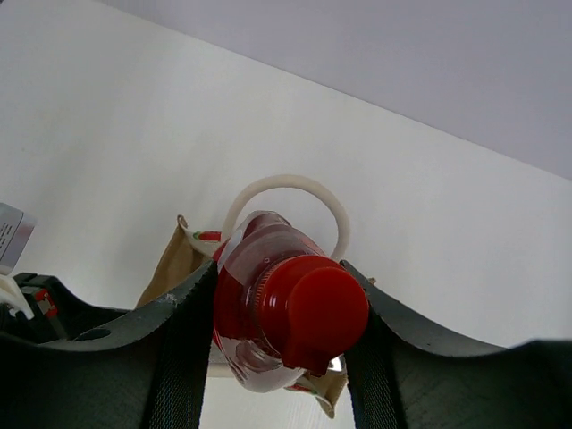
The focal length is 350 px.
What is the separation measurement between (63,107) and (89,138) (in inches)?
2.74

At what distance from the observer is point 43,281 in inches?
9.59

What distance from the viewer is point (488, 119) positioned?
0.546 m

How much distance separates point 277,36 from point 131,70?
0.798ft

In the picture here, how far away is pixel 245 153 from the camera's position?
0.549m

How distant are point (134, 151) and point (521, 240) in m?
0.636

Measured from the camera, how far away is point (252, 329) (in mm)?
109

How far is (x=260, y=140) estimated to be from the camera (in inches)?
22.00

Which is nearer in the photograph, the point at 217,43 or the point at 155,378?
the point at 155,378

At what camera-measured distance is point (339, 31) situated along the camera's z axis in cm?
48.8

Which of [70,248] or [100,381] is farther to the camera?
[70,248]

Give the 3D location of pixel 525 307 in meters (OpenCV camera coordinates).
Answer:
(0.376, 0.141, 0.544)

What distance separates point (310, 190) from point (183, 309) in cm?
19.3

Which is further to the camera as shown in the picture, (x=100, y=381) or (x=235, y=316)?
(x=235, y=316)

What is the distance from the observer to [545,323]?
0.541m

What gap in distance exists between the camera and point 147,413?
7.0 cm

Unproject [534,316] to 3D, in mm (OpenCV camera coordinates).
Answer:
(390, 155, 541)

